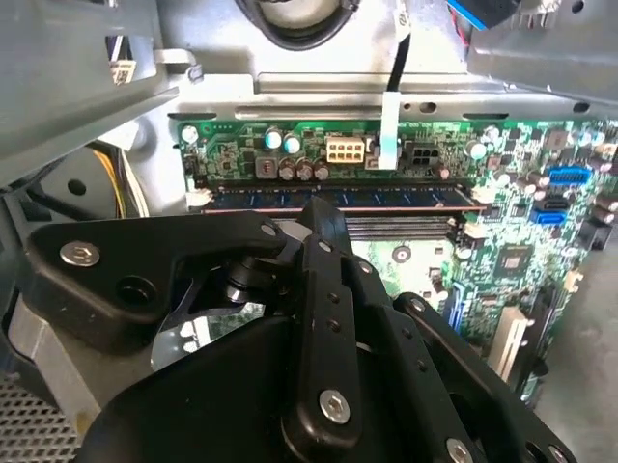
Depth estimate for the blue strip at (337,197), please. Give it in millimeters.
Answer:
191
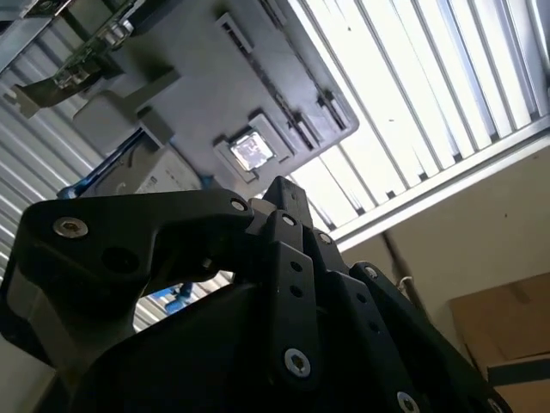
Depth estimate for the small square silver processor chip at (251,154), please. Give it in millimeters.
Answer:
346
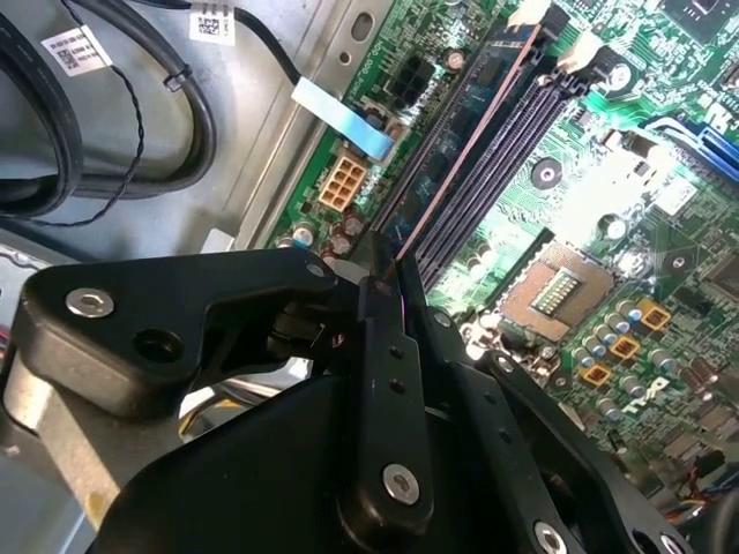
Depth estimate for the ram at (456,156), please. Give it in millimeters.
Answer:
155
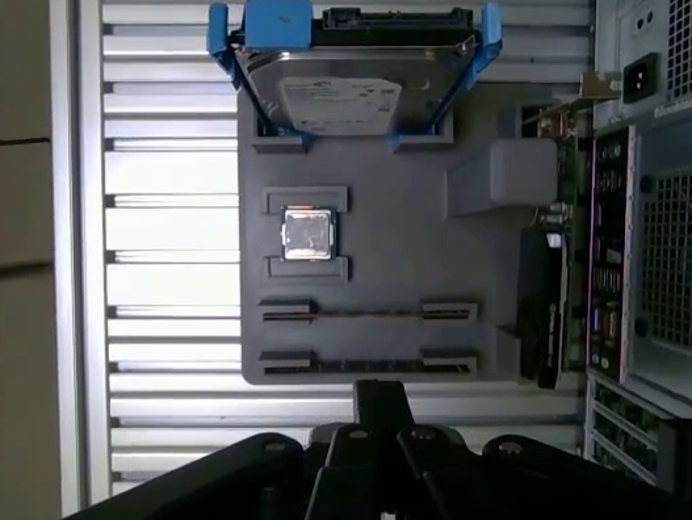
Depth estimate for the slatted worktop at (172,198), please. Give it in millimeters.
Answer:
360
